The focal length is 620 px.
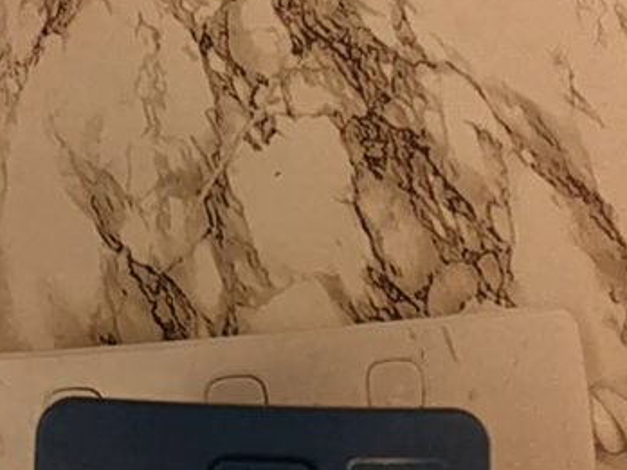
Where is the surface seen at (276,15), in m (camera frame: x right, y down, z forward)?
(-0.012, -0.083, 0.226)

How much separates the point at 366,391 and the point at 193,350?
46 millimetres

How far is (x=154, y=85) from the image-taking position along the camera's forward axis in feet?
0.69

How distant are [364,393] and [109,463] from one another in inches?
3.81

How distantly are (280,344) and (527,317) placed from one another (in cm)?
7.1

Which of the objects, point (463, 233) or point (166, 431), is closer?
point (166, 431)

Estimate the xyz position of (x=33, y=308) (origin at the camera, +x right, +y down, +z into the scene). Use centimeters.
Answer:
(-8.7, 2.2, 18.0)

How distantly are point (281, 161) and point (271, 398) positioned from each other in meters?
0.09

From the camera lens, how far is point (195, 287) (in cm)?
19.0

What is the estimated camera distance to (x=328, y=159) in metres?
0.21

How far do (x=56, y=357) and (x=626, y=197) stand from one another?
0.691ft

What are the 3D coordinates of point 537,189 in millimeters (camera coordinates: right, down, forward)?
(83, -17, 220)

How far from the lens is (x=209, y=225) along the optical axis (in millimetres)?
197

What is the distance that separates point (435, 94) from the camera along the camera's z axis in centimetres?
22.5

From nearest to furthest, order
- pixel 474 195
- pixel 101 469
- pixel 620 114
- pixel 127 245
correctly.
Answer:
pixel 101 469 < pixel 127 245 < pixel 474 195 < pixel 620 114

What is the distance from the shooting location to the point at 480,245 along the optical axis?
0.21 metres

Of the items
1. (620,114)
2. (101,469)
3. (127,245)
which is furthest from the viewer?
(620,114)

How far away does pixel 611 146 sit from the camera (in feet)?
0.76

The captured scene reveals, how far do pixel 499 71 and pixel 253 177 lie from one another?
109 mm

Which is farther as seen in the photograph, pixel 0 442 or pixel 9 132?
pixel 9 132

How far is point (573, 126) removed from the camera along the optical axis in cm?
23.2

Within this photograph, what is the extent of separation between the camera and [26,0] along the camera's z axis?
21.4 cm

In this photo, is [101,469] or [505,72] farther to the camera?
[505,72]
